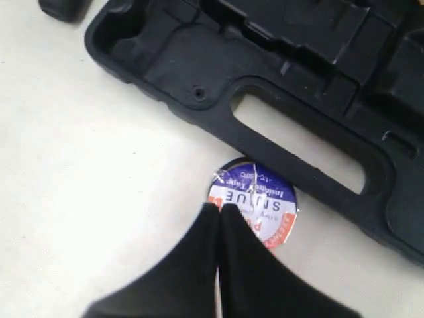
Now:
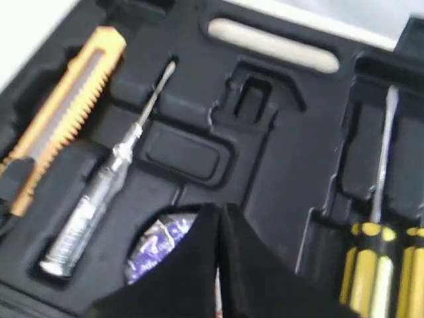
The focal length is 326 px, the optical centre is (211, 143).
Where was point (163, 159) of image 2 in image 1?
out of view
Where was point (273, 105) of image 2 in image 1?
out of view
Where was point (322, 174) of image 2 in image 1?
out of view
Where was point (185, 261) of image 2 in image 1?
on the gripper
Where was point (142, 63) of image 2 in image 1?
out of view
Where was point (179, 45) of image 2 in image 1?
out of view
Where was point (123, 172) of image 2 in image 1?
out of view
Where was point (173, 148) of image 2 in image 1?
out of view
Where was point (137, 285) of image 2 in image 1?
on the gripper
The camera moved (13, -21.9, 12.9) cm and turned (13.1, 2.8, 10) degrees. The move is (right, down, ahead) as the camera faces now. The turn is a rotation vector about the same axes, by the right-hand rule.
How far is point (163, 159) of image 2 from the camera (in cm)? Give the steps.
In image 1: out of view, so can't triangulate
Depth ~ 17.7 cm
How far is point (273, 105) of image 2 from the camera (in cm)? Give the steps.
In image 1: out of view, so can't triangulate
Depth ~ 19.6 cm
